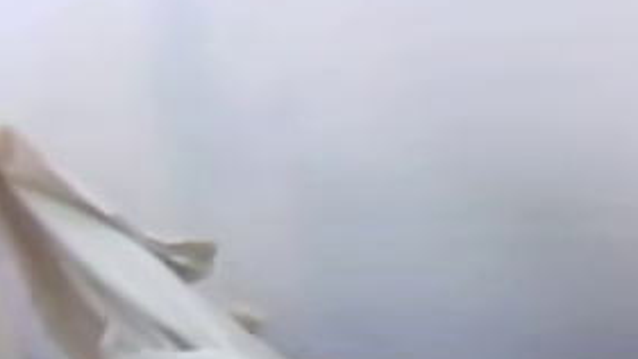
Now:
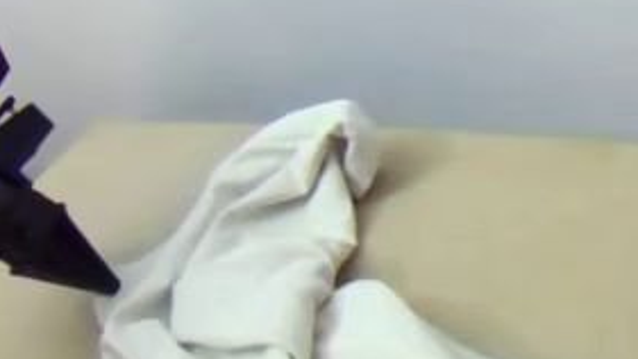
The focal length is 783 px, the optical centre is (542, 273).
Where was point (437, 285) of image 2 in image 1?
out of view
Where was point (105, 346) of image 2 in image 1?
out of view
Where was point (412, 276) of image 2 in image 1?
out of view
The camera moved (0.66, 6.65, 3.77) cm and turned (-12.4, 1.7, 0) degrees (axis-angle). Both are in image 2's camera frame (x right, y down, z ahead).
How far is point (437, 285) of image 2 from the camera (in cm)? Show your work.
In image 1: out of view, so can't triangulate
Estimated depth ≈ 43.9 cm
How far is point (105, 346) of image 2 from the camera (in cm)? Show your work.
In image 1: out of view, so can't triangulate
Estimated depth ≈ 45.0 cm
